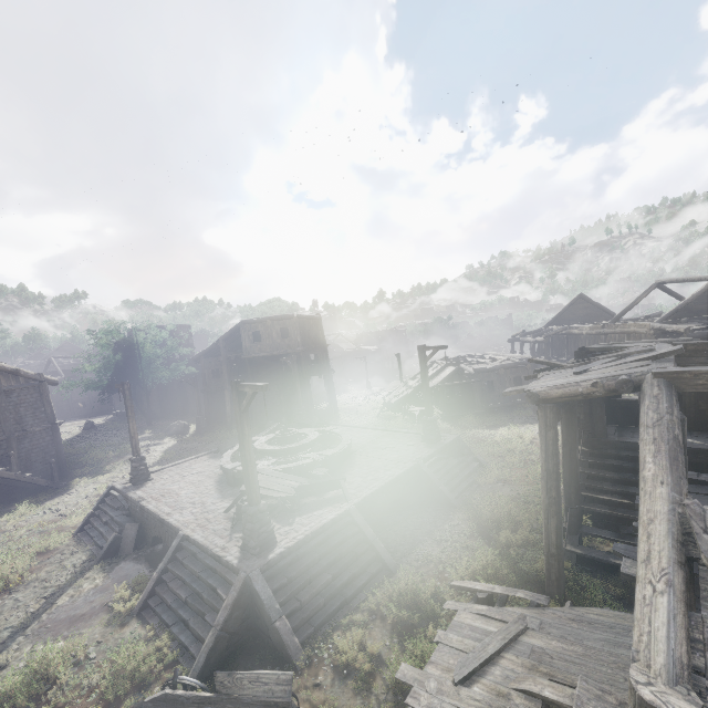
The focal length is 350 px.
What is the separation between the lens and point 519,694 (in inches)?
208

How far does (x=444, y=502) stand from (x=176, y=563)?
9.63 m

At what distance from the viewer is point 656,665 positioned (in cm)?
379

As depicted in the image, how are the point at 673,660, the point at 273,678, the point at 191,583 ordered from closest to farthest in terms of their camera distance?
the point at 673,660 < the point at 273,678 < the point at 191,583

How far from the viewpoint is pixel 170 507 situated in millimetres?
13562

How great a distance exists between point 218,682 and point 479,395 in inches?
974

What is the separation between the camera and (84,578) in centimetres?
1225

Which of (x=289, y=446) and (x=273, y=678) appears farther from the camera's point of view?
(x=289, y=446)

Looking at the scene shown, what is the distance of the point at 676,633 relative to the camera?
3.95m

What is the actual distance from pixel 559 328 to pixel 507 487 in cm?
2491

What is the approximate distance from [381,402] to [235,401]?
91.7ft

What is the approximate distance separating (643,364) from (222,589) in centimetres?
1137

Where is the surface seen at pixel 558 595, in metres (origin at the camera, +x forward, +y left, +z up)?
(8.69, -5.01, -5.93)

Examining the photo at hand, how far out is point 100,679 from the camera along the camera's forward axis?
26.9ft

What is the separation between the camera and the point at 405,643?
7.89 metres

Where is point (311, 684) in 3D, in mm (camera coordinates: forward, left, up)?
(7477, 900, -6974)

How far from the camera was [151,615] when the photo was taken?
32.8ft

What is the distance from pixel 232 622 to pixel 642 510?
29.1 ft

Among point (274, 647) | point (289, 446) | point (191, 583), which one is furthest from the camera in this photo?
point (289, 446)

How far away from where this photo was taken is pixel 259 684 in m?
6.44

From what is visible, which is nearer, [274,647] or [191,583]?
[274,647]

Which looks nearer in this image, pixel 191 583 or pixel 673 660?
pixel 673 660

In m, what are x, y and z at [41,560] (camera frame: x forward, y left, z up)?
(13.76, 12.15, -8.02)
